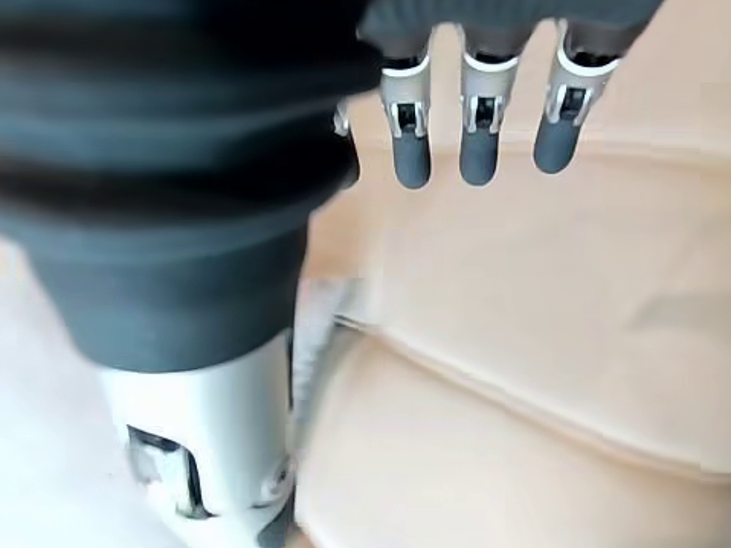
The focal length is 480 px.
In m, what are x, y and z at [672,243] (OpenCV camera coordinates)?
(0.203, -0.020, 0.311)

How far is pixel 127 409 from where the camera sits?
66mm

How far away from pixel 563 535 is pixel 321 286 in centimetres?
34.6

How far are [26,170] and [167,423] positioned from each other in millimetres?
35

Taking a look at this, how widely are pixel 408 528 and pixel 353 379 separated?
0.473 feet

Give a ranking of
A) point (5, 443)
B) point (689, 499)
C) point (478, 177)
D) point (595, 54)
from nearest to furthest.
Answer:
point (595, 54), point (478, 177), point (689, 499), point (5, 443)

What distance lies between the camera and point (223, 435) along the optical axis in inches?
2.70

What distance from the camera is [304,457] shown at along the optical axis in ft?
1.65

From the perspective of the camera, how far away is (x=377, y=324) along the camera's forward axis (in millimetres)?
475

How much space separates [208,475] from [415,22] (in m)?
0.08

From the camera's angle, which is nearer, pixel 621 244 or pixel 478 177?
pixel 478 177

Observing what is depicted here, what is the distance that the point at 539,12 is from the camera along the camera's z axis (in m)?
0.08

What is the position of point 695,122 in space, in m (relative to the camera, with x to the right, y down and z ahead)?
(0.223, -0.102, 0.318)

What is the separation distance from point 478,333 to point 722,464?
6.95 inches

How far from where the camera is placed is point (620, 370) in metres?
0.31

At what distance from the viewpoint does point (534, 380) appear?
0.34 m

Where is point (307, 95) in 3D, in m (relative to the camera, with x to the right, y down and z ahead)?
(-0.007, -0.021, 0.056)

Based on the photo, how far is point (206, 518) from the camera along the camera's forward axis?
76mm

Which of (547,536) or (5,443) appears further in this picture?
(5,443)

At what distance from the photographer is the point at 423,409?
407mm

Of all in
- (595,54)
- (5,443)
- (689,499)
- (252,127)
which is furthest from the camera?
(5,443)

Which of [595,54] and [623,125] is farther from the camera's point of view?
[623,125]

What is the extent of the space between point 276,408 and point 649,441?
0.31 metres
